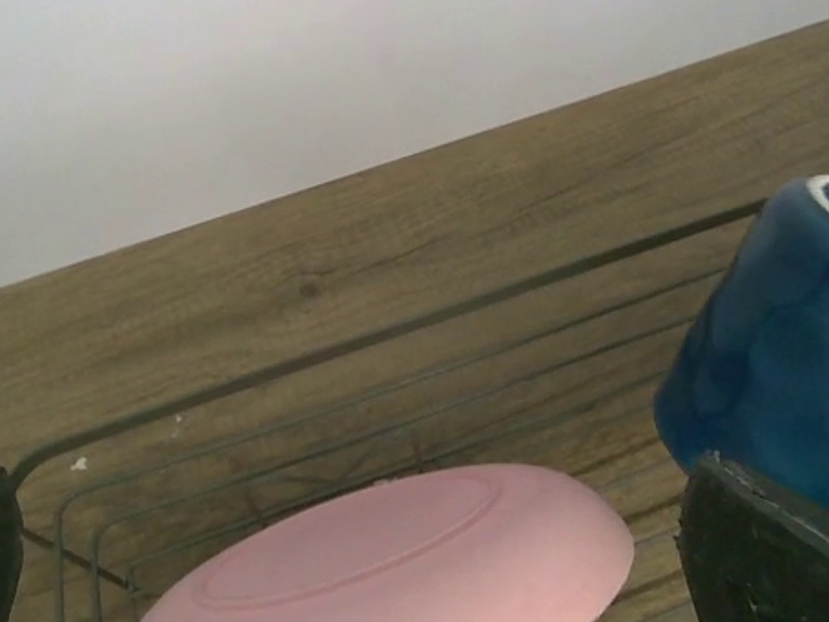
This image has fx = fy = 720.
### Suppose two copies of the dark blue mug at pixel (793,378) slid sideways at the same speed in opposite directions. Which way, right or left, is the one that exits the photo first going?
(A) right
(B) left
A

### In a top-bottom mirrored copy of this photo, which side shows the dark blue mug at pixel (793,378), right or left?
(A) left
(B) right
B

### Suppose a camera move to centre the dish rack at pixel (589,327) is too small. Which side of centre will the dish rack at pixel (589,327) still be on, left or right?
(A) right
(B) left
A

